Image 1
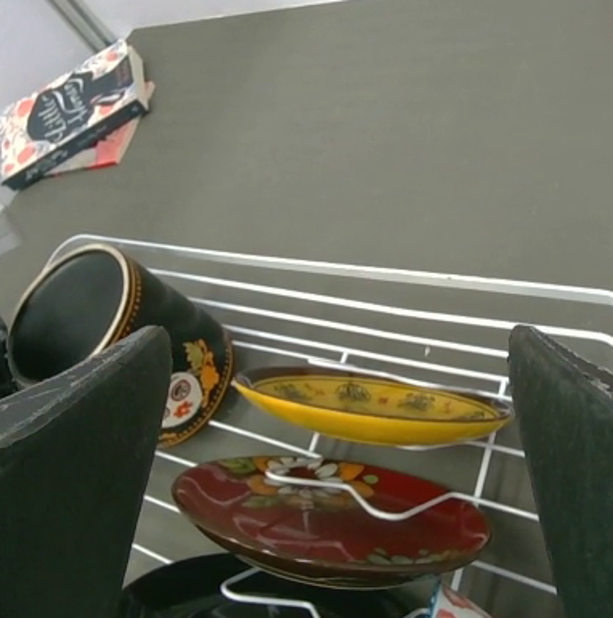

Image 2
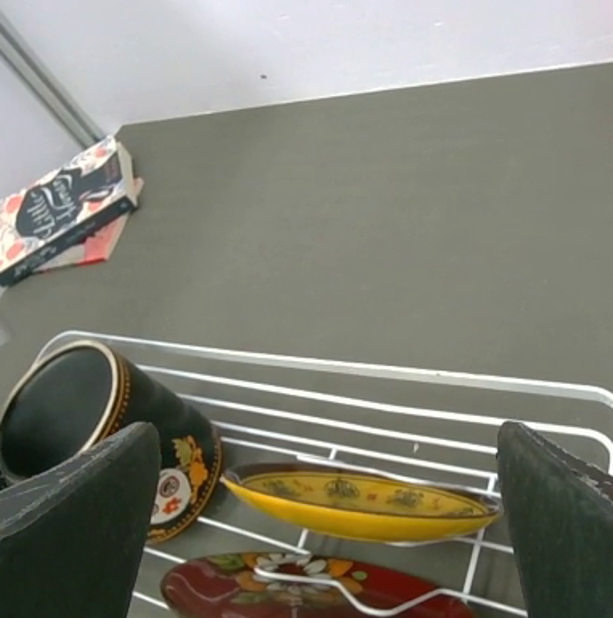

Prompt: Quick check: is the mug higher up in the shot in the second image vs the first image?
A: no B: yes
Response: A: no

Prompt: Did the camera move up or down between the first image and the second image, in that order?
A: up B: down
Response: A: up

